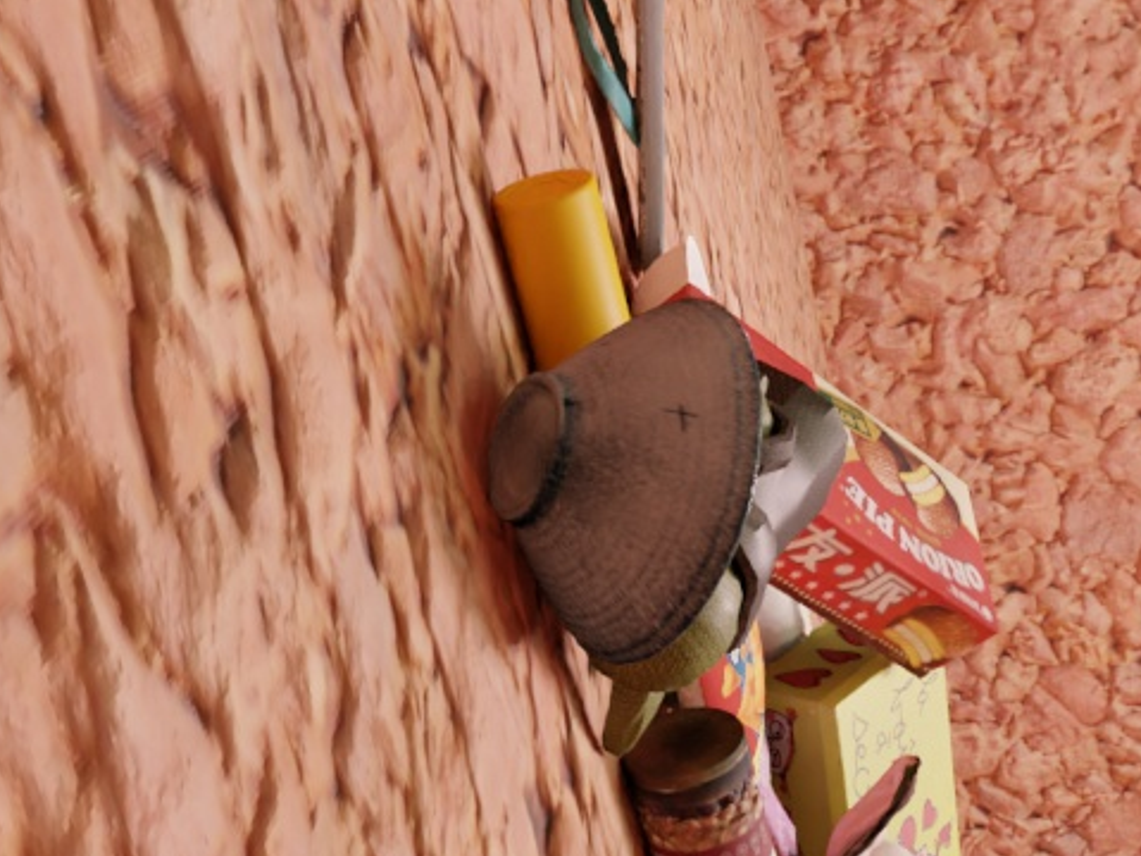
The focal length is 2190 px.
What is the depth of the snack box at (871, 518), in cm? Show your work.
Edges: (639, 296), (989, 583)
Real span: about 24.0 cm
Span in the image = sqrt((989 - 639)^2 + (583 - 296)^2) = 453 px
Distance = focal length * real span / span in the image = 2190 * 24.0 / 453 = 116.0 cm
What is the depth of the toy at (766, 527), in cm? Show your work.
Edges: (824, 392), (609, 755)
Real span: about 17.1 cm
Span in the image = sqrt((824 - 609)^2 + (755 - 392)^2) = 422 px
Distance = focal length * real span / span in the image = 2190 * 17.1 / 422 = 88.7 cm
